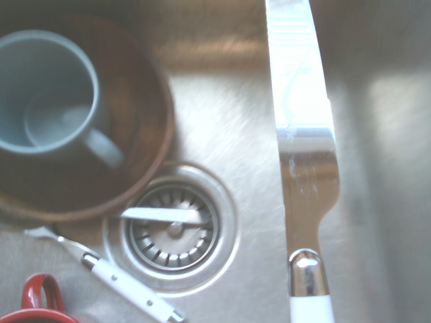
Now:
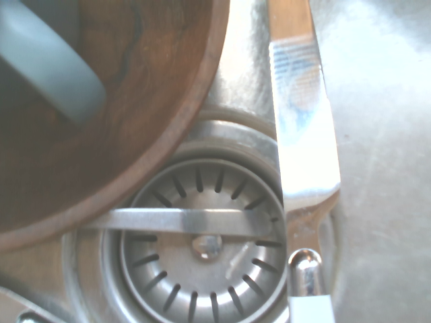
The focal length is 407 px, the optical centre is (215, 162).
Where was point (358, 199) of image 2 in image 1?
[244, 204]
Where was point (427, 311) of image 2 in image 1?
[277, 259]
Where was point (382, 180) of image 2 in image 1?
[256, 194]
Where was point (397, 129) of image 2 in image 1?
[263, 169]
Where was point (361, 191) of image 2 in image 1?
[245, 200]
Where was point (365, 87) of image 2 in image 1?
[248, 148]
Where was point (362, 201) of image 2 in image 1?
[246, 205]
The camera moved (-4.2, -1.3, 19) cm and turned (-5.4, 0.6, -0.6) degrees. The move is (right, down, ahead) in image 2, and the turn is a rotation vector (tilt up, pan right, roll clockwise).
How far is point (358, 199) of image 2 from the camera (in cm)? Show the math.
Same point in image 1: (244, 204)
Lens distortion: small
Corrected for the turn = (244, 204) rotated by (5.4, -0.6, 0.6) degrees = (239, 166)
Disparity in x = 239 - 358 = -119 px
Pixels from centre = 239 - 215 = 24 px
Depth = (focal length * move right - pixels from centre * move ahead) / disparity = (407 * (-4.2) - 24 * 19) / (-119) = (-1709.4 - 456) / (-119) = -2165.4 / (-119) = 18.2 cm
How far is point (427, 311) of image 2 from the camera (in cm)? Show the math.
Same point in image 1: (277, 259)
Lens distortion: small
Corrected for the turn = (277, 259) rotated by (5.4, -0.6, 0.6) degrees = (271, 220)
Disparity in x = 271 - 427 = -156 px
Pixels from centre = 271 - 215 = 56 px
Depth = (focal length * move right - pixels from centre * move ahead) / disparity = (407 * (-4.2) - 56 * 19) / (-156) = (-1709.4 - 1064) / (-156) = -2773.4 / (-156) = 17.8 cm
